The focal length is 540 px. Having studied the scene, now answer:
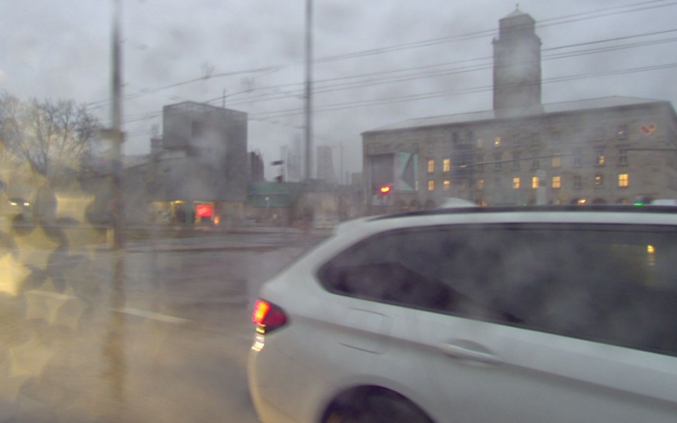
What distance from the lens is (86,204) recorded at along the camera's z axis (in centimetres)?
7055

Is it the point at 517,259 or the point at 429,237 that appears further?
the point at 429,237

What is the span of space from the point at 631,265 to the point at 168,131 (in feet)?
207

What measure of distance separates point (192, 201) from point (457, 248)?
5900cm

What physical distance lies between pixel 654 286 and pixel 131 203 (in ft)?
221

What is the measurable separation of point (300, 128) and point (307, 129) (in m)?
0.38

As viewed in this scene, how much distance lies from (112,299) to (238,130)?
4902 centimetres

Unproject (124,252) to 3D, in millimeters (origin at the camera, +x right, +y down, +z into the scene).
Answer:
(-7212, 1330, 17635)

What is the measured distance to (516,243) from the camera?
93.0 inches

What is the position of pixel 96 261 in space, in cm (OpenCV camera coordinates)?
(-704, 140, 1514)

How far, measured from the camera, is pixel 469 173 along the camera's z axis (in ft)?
143

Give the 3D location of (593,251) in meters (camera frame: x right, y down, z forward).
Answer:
(0.94, 0.14, 2.16)

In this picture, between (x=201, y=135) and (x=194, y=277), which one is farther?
(x=201, y=135)

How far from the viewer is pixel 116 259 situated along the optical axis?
59.9 feet

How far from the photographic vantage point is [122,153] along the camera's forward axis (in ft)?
60.5

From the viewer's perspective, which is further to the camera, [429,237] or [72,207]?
[72,207]

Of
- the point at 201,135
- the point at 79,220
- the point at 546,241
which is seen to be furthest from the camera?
the point at 79,220

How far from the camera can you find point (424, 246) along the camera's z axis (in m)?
2.57

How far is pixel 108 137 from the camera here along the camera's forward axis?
18.4m

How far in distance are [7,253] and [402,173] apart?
48.9 metres

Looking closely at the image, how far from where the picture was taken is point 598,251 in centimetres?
212

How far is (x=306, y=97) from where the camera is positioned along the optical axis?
2972 centimetres

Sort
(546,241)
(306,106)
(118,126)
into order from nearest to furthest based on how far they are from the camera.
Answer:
(546,241) → (118,126) → (306,106)
